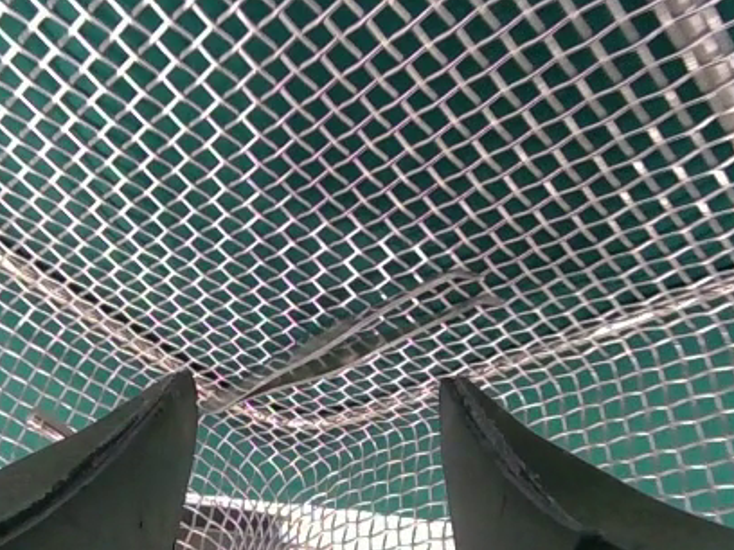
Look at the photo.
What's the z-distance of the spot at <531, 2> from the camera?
4.3 inches
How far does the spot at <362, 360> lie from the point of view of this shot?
7.2 inches
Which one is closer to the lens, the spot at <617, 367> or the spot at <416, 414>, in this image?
The spot at <617, 367>
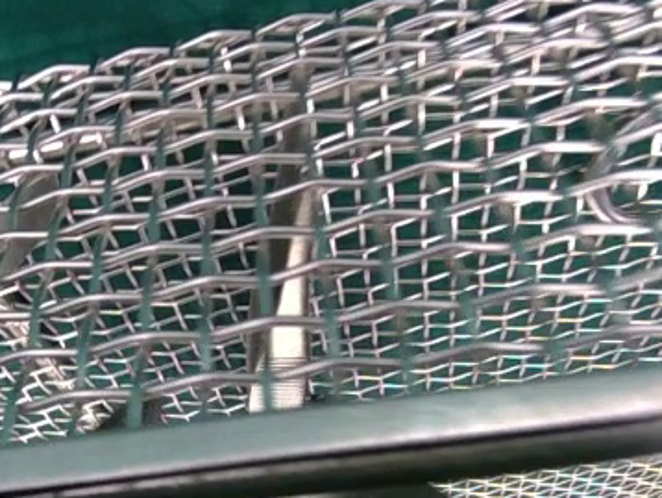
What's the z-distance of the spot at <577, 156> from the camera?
2.8 inches
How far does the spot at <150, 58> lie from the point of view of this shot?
3.5 inches
